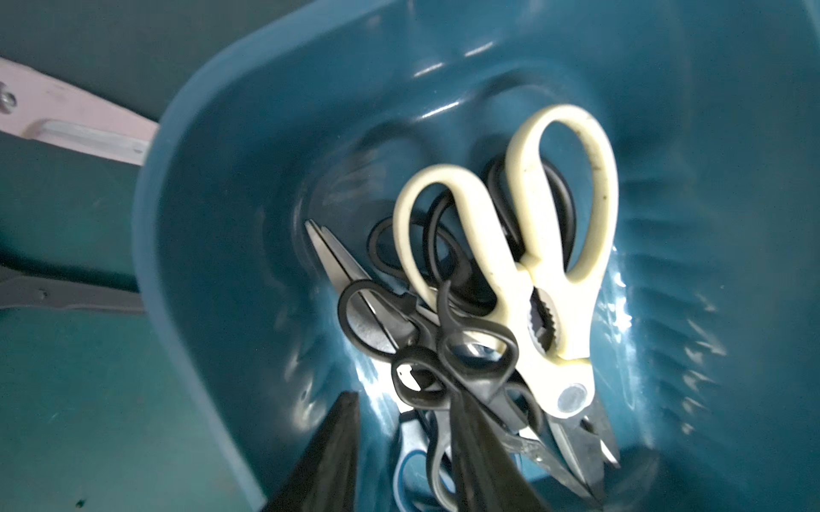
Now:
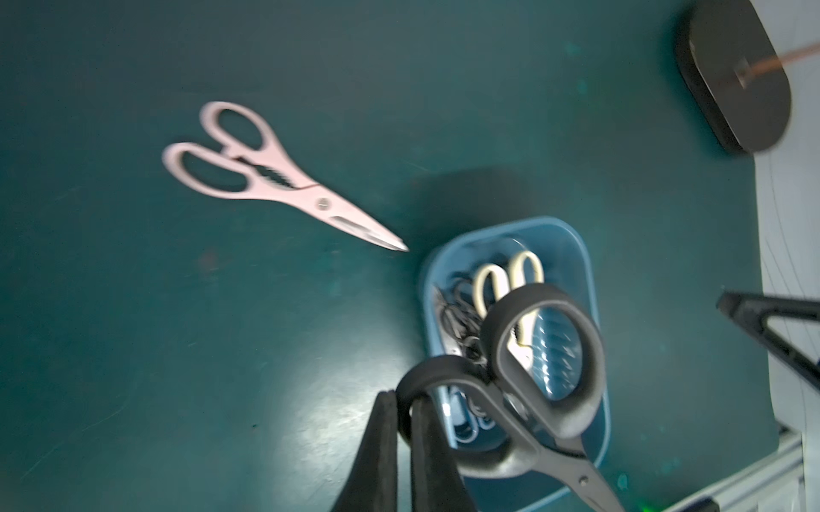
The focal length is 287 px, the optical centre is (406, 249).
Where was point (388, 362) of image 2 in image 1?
hidden
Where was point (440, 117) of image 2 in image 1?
out of view
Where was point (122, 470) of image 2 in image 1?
out of view
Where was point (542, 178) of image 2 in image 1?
out of view
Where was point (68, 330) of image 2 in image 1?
out of view
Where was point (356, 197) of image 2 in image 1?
[73, 68]
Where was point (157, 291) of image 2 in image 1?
out of view
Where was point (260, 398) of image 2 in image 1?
[68, 469]
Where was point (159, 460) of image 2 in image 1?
out of view
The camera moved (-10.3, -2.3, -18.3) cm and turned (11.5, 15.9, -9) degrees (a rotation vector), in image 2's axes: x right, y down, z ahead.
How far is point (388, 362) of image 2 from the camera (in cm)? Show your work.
Match in image 1: hidden, so can't triangulate
Depth by eye ≈ 28.7 cm
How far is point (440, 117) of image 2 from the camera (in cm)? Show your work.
Match in image 1: out of view, so can't triangulate
Depth by eye ≈ 29.0 cm
